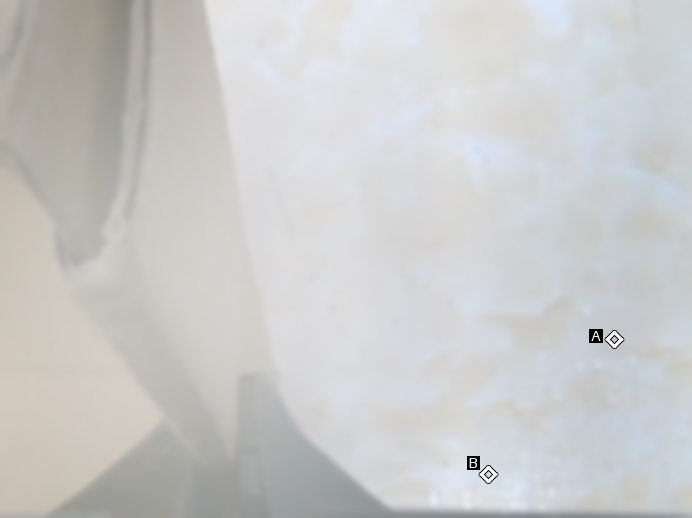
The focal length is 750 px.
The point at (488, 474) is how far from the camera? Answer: 22.5 centimetres.
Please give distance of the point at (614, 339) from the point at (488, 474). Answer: 5.6 centimetres.
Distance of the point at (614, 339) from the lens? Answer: 23.6 centimetres.
